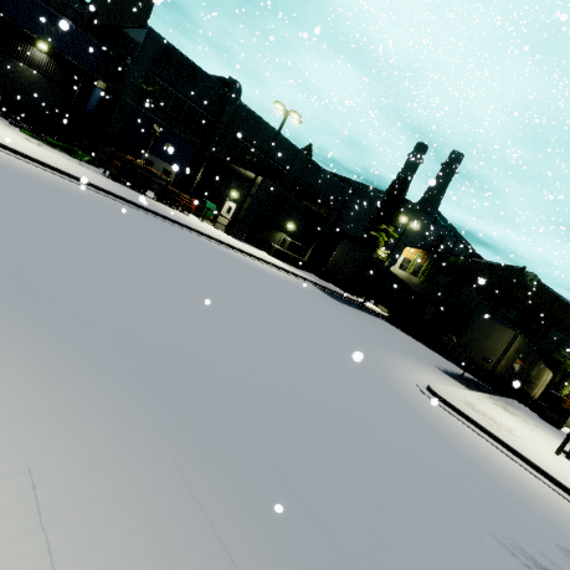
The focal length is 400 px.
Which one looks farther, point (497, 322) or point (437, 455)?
point (497, 322)

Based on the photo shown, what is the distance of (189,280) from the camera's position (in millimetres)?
12935

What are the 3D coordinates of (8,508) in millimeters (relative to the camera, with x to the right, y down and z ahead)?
(-2114, 1734, 3121)

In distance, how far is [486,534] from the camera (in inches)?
245

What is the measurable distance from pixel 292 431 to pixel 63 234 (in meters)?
8.16

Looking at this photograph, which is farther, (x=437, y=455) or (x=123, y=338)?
(x=437, y=455)

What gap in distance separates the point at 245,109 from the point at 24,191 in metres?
26.4

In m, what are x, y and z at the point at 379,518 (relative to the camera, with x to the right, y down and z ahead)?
(1.33, 3.30, 5.23)

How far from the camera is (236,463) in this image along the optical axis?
195 inches

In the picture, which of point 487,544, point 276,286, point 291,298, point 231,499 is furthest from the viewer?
point 276,286

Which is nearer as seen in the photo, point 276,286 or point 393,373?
point 393,373

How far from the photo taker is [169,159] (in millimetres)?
34440

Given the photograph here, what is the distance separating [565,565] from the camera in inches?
257

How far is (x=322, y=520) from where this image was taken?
15.2 ft

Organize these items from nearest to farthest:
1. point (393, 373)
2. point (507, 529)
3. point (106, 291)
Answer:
point (507, 529), point (106, 291), point (393, 373)

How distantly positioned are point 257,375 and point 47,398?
13.6ft

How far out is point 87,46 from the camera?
33149 millimetres

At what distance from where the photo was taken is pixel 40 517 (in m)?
3.17

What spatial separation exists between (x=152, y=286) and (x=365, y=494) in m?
7.24

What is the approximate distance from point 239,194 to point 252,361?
25.2 m

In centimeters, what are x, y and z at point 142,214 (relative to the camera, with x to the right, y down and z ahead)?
(-700, -340, 2095)

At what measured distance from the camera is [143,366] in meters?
6.22

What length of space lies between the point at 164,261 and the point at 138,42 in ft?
79.7
